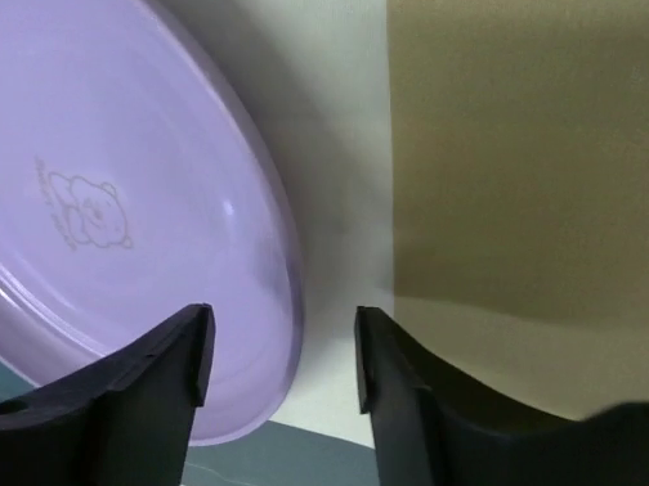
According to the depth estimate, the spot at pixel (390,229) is 144 mm from the camera.
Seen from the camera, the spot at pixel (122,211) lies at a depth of 178 mm.
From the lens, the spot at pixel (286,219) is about 146 mm away.
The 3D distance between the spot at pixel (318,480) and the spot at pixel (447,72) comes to 188 mm.
